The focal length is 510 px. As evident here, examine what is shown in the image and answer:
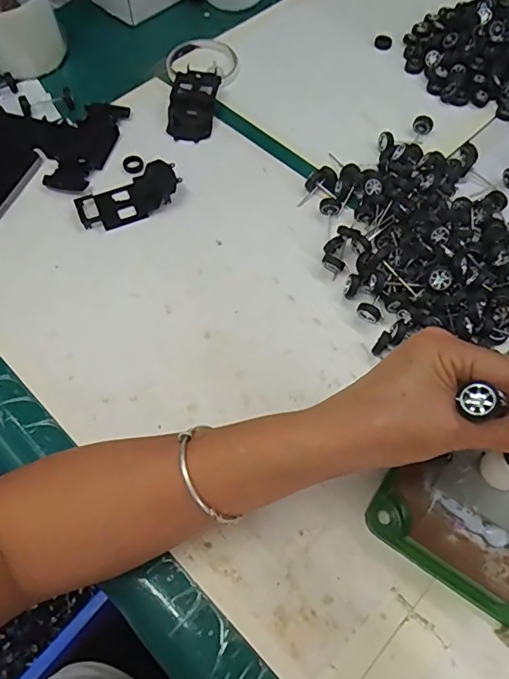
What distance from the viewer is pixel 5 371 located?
1.321ft

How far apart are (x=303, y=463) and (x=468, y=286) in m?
0.227

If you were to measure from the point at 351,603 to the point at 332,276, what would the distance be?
0.252m

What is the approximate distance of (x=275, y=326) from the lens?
422mm

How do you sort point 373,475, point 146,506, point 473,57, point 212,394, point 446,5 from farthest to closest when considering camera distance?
point 446,5 > point 473,57 > point 212,394 > point 373,475 > point 146,506

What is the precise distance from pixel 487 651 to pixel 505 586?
0.047m

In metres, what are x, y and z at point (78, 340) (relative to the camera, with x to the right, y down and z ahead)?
(-0.143, 0.001, 0.410)

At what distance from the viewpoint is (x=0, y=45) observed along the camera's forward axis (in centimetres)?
54.1

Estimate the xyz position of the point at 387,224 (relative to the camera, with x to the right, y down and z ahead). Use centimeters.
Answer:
(11.9, -10.3, 45.3)

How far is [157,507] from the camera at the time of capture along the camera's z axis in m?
0.284

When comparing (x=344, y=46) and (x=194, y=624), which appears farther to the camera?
(x=344, y=46)

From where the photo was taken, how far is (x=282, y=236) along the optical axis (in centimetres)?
47.0

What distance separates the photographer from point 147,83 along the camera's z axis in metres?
0.563

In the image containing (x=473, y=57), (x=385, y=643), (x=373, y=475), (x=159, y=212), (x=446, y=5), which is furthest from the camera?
(x=446, y=5)

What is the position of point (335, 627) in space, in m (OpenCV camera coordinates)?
(0.051, 0.180, 0.316)

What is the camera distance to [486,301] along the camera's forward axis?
0.407m

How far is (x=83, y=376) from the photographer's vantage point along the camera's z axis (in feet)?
1.304

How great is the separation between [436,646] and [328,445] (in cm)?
15.7

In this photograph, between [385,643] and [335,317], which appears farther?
[335,317]

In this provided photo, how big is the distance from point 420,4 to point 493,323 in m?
0.476

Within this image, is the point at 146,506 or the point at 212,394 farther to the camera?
the point at 212,394

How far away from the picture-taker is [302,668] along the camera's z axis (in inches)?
12.08

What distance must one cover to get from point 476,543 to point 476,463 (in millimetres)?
48
